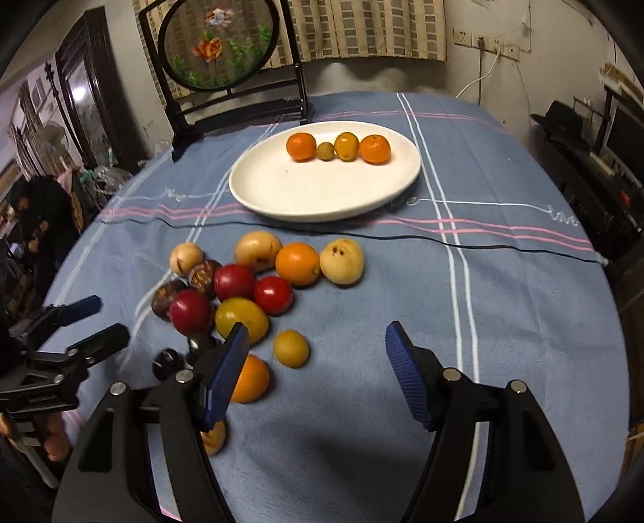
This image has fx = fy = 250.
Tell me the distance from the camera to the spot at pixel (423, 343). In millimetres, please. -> Depth: 167 mm.
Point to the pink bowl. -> This image doesn't seem to have a pink bowl in it.
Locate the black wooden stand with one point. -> (243, 116)
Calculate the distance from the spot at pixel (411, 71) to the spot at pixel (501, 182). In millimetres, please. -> Straight line: 915 mm.
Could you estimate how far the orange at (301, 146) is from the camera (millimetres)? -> About 334 mm.
